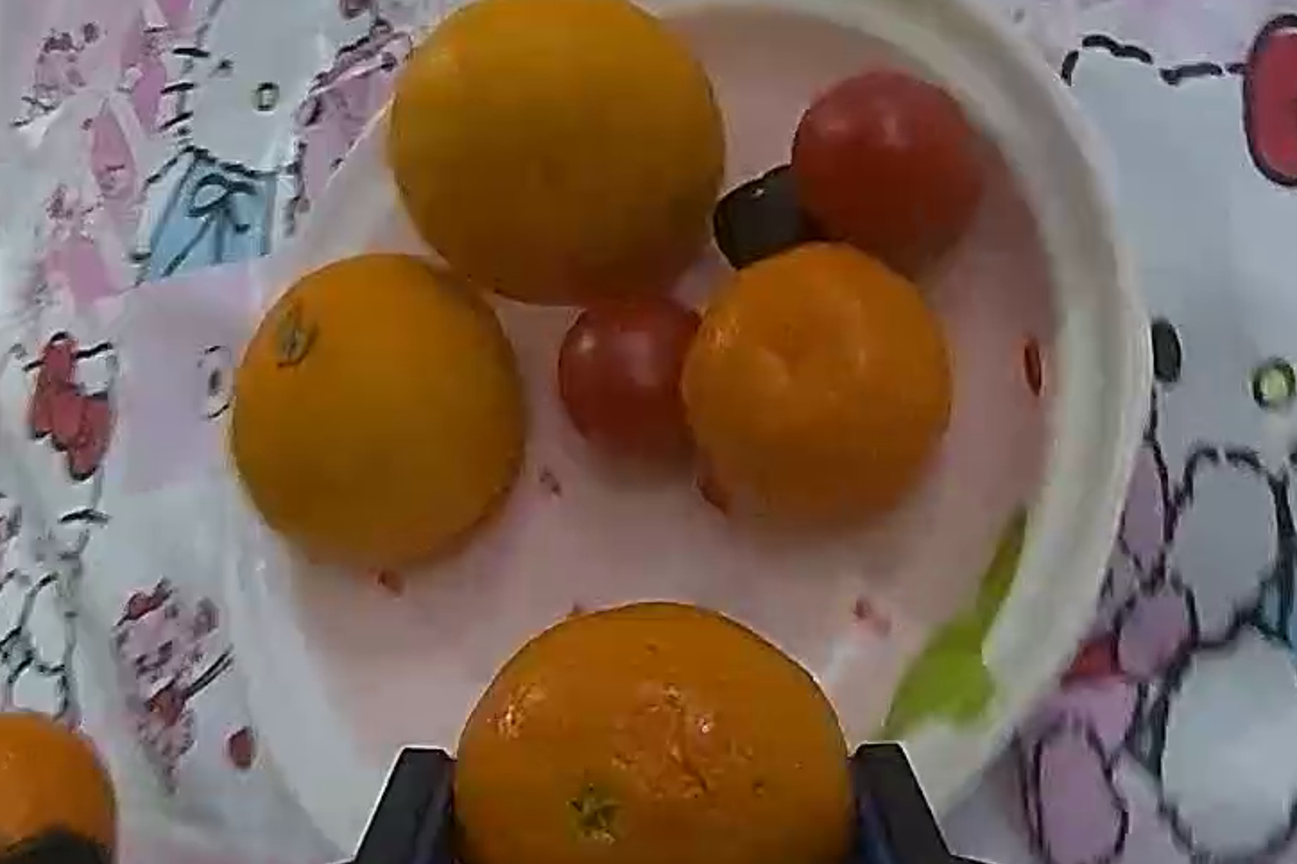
How wide should I open the fingers to get around the small dark round fruit near (889, 160)? Tell me briefly.
Answer: 31 mm or so.
